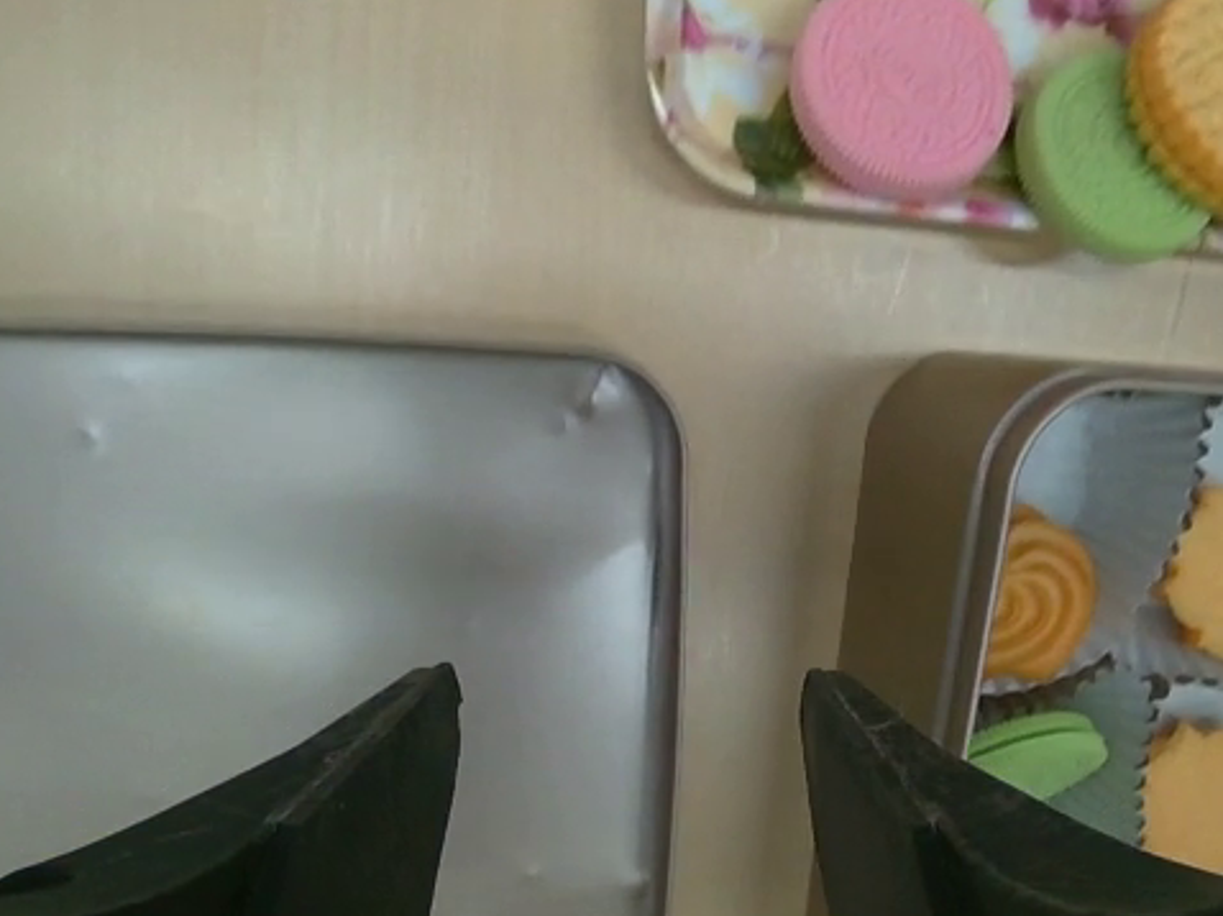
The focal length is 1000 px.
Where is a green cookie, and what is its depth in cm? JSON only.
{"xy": [1088, 180], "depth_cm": 19.4}
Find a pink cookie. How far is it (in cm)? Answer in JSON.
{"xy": [901, 78], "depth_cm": 19.0}
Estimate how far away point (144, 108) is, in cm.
18.3
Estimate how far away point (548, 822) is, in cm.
23.2
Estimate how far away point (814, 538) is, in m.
0.23
